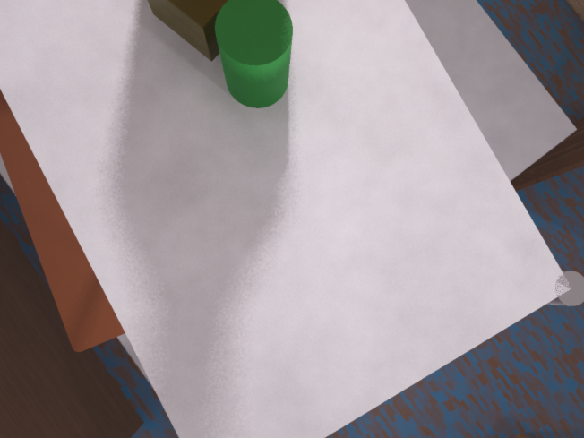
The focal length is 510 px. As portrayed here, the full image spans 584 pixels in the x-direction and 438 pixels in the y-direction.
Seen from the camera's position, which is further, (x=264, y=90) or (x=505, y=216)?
(x=505, y=216)

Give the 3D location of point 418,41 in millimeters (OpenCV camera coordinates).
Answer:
(75, -105, 295)

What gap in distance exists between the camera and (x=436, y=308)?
0.277 meters

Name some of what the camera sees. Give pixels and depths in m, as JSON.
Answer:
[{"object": "cylinder", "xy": [254, 47], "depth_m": 0.231}]

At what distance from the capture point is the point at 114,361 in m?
1.729

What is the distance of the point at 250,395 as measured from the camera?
26.7 centimetres

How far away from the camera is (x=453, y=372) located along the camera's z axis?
1773 millimetres

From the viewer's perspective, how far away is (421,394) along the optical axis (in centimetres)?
175.9

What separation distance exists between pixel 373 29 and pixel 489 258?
14.9 centimetres

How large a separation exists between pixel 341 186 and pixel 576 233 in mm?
1887

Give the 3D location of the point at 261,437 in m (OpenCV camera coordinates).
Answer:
(-0.016, 0.114, 0.264)

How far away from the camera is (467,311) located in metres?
0.277

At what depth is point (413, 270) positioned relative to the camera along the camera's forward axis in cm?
27.9

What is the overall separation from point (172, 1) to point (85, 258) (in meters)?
0.711

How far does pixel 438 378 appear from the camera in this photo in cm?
176.8

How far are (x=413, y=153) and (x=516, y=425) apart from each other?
1.813 metres
